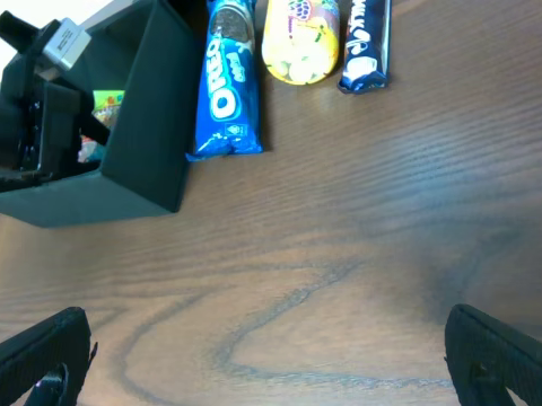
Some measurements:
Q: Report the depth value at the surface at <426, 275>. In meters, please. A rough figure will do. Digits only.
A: 0.20
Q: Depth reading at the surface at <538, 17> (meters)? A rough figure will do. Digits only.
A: 0.22
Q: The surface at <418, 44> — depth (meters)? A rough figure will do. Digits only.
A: 0.26
